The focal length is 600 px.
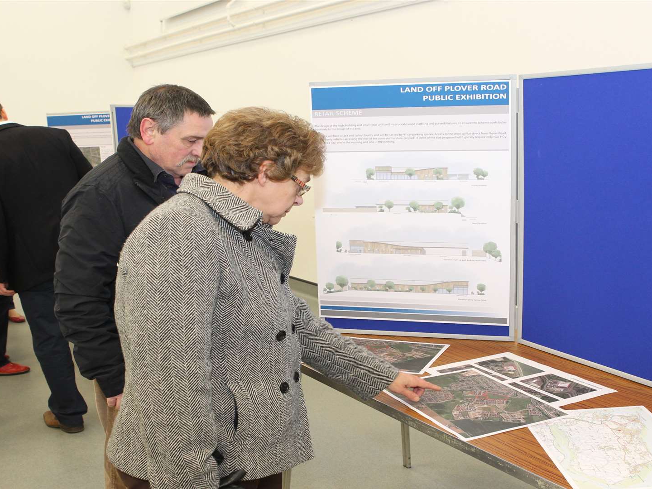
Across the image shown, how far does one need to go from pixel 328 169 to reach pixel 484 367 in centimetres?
89

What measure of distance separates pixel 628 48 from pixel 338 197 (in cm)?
175

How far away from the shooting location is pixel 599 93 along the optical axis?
171 centimetres

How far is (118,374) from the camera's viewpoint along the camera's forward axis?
1795 mm

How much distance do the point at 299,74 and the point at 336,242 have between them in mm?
2952

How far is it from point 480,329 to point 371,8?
283cm

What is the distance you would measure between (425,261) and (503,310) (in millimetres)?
315

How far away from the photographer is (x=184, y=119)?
1862 mm

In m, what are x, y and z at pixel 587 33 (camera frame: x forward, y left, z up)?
(3.03, -1.33, 1.07)

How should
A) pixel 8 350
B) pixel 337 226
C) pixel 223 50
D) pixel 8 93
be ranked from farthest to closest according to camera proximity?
pixel 8 93
pixel 223 50
pixel 8 350
pixel 337 226

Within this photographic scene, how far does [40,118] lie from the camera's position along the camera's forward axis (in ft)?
24.9

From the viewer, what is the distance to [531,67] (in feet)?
10.9

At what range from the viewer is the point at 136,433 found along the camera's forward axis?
1.22 metres

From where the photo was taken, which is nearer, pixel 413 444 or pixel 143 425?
pixel 143 425

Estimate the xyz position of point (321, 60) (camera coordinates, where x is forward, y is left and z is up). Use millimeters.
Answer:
(4637, 33, 1420)

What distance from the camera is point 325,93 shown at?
2.18m

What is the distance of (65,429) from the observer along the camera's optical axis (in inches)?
128

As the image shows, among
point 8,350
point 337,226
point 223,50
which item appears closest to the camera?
point 337,226

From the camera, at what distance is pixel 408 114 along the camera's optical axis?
2085 mm

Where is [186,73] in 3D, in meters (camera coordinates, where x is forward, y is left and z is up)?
(6.56, 1.53, 1.87)

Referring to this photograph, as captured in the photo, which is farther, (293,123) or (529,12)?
(529,12)

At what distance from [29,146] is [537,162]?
7.79 ft

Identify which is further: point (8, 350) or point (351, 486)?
point (8, 350)
